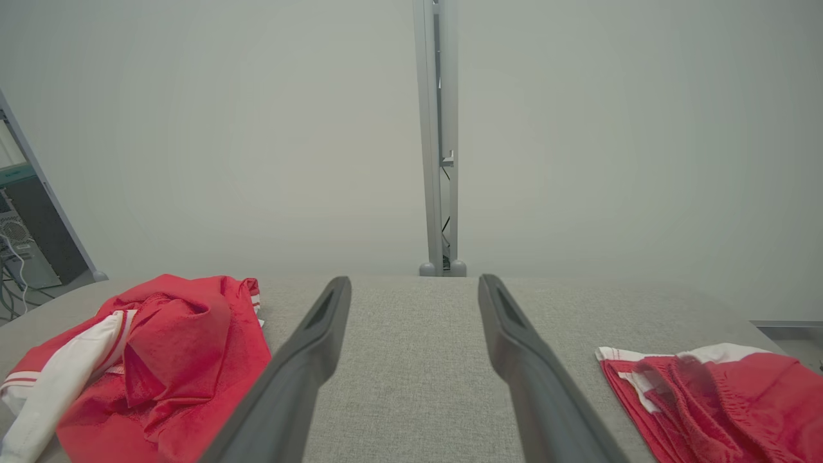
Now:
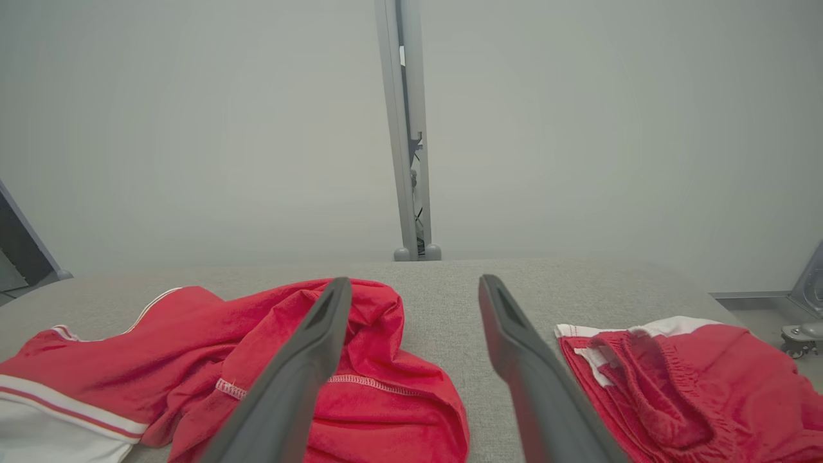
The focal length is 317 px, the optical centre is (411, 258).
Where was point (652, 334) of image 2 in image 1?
[702, 361]
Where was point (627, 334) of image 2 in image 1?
[676, 359]
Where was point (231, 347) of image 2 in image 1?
hidden
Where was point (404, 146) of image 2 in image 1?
[435, 160]
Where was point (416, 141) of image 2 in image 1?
[447, 158]
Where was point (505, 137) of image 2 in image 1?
[536, 157]
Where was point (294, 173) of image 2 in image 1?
[326, 187]
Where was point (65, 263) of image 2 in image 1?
[99, 265]
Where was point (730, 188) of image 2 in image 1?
[766, 214]
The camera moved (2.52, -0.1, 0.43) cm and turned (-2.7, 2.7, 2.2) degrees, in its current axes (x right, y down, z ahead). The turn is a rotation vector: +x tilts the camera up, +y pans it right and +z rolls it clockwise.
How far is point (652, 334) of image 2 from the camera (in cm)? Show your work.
Match in image 1: (702, 361)
Lens distortion: too large to triangulate
Depth ≈ 23.8 cm
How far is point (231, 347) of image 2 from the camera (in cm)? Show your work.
Match in image 1: hidden, so can't triangulate
Depth ≈ 24.9 cm
